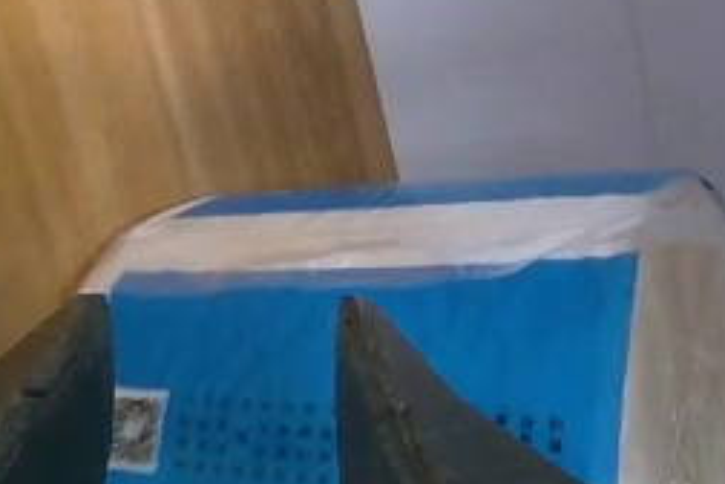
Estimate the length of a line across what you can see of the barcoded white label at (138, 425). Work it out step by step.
Actual span ≈ 1.3 cm
Endpoints: (133, 469), (143, 389)
Apparent span = √((143 − 133)² + (469 − 389)²) = 81 px
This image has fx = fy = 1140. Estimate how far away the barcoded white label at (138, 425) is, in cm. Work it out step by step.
Distance from the camera = focal length × actual span ÷ apparent span = 1140 × 1.3 ÷ 81 = 18.3 cm
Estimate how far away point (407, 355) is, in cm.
11.9
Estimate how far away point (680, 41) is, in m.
0.312
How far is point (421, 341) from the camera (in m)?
0.168
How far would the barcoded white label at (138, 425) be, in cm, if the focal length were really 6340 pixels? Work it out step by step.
Distance from the camera = focal length × actual span ÷ apparent span = 6340 × 1.3 ÷ 81 = 101.8 cm
